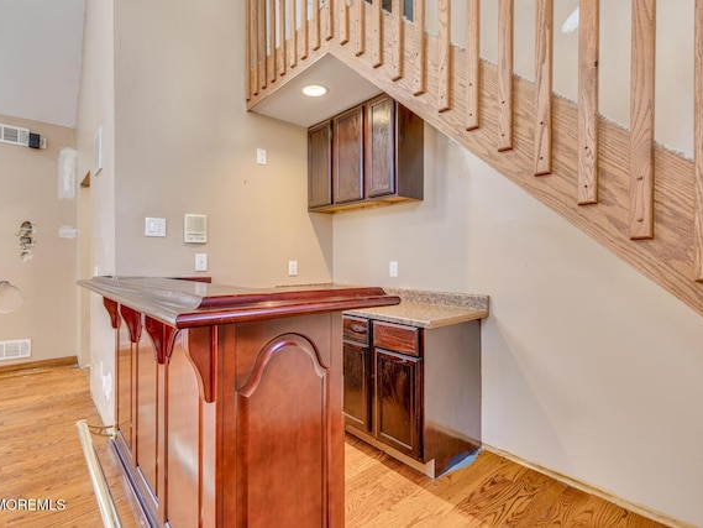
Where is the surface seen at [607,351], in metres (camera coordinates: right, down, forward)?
(1.25, 0.43, 1.85)

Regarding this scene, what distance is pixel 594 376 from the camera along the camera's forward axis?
1.89 metres

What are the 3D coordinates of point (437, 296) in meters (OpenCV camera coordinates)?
(0.58, 0.22, 2.52)

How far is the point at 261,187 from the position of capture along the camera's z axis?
9.09 ft

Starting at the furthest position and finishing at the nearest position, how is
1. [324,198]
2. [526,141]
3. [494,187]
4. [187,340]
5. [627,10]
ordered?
[324,198] → [494,187] → [627,10] → [526,141] → [187,340]

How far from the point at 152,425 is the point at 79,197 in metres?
3.44

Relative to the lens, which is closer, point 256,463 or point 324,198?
point 256,463

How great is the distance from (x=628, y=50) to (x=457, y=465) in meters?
2.28

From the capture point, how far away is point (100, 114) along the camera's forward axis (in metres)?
2.43

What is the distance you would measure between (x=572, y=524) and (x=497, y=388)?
72 cm

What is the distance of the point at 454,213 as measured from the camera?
244 cm

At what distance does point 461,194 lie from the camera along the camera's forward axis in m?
2.39

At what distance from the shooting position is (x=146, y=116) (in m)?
2.19

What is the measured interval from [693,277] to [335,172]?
2263 mm

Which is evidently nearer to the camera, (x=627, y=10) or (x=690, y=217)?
(x=690, y=217)

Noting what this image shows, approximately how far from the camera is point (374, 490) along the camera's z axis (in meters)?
1.90

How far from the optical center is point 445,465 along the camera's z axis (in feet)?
6.84

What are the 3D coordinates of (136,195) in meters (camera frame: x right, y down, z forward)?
(-1.28, -0.40, 2.15)

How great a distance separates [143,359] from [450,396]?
161 centimetres

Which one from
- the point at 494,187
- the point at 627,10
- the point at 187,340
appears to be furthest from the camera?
the point at 494,187

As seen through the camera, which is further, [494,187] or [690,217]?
[494,187]

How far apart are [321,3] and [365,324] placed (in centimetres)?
197

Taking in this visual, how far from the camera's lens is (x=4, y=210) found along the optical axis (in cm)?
354
